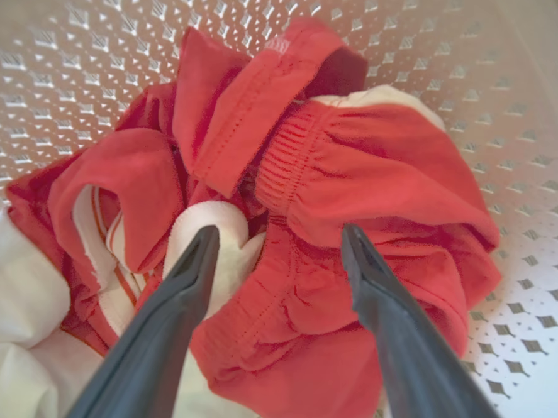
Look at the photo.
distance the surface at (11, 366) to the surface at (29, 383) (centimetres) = 1.3
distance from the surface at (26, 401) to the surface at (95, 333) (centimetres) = 4.4
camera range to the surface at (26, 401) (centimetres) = 14.2
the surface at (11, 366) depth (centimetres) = 14.8
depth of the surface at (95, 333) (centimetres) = 18.2
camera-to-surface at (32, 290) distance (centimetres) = 15.7
